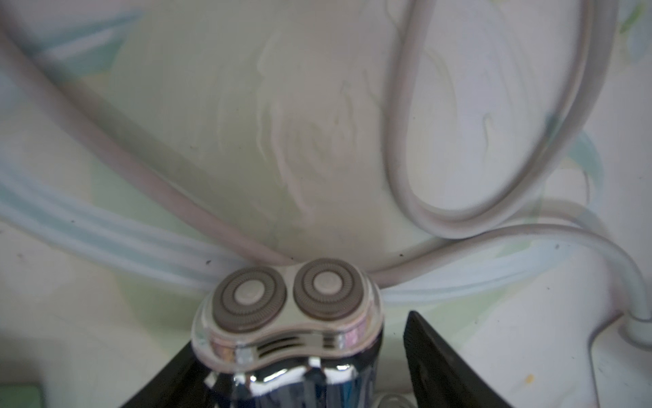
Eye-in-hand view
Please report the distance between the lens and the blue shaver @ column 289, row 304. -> Approx. 7cm.
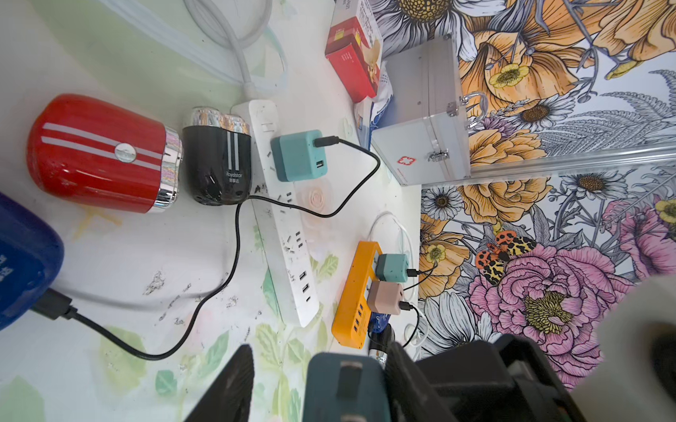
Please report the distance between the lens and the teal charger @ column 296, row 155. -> Approx. 24cm.
